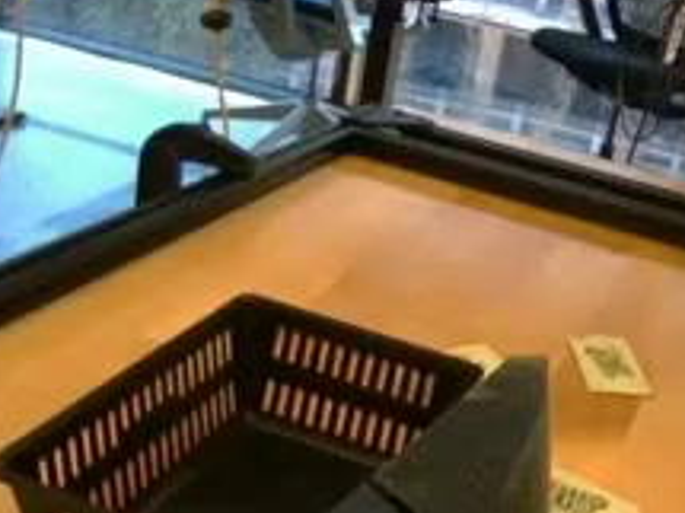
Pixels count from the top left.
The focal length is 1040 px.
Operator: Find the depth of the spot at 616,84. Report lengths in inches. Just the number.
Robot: 120.6
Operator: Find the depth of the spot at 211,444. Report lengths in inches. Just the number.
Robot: 17.2
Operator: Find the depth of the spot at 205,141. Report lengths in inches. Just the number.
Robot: 27.6
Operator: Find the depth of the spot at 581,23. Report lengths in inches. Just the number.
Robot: 128.1
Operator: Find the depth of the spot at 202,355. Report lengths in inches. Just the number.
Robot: 16.9
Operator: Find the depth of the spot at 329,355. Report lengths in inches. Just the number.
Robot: 17.5
